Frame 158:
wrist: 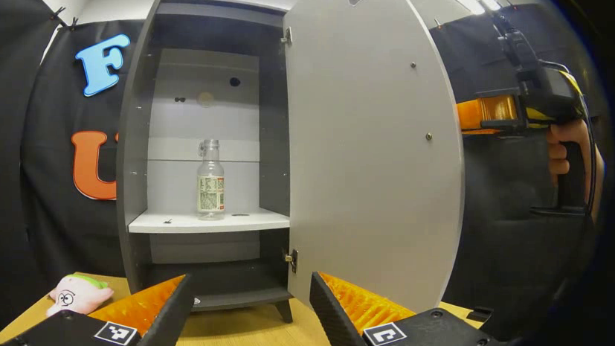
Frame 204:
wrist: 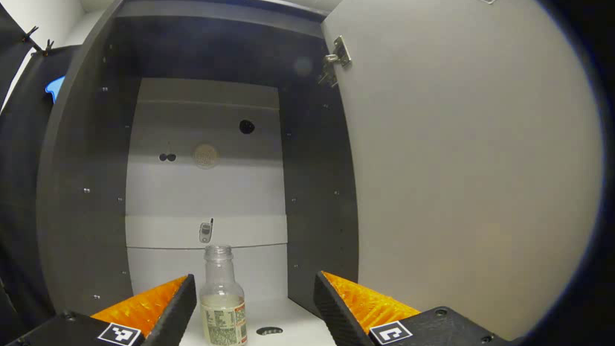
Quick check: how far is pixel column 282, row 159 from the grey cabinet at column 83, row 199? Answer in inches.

The direct distance between pixel column 282, row 159 and the grey cabinet at column 83, row 199 works out to 15.6 inches.

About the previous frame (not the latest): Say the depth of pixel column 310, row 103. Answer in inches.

Pixel column 310, row 103 is at a depth of 17.2 inches.

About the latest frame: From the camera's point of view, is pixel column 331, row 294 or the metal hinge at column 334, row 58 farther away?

Comparing the metal hinge at column 334, row 58 with pixel column 331, row 294, the object at greater depth is the metal hinge at column 334, row 58.

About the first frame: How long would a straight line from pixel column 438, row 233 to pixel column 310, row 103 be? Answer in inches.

Measured in 3D, the distance from pixel column 438, row 233 to pixel column 310, row 103 is 13.2 inches.

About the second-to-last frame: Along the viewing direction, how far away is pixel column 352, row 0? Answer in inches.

In camera coordinates, pixel column 352, row 0 has a depth of 12.1 inches.

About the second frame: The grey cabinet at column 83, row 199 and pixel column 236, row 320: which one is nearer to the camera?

In the depth comparison of the grey cabinet at column 83, row 199 and pixel column 236, row 320, the closer one is the grey cabinet at column 83, row 199.

